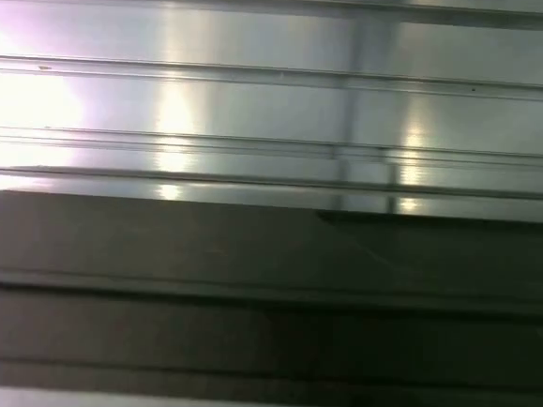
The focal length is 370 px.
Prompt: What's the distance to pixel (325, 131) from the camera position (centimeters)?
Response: 22.0

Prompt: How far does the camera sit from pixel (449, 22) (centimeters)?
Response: 20.9

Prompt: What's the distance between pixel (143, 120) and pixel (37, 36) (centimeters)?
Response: 7.3

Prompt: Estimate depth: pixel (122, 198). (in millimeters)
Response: 224

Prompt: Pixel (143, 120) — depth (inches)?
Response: 8.5

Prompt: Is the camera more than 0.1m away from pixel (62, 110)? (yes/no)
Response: Yes.

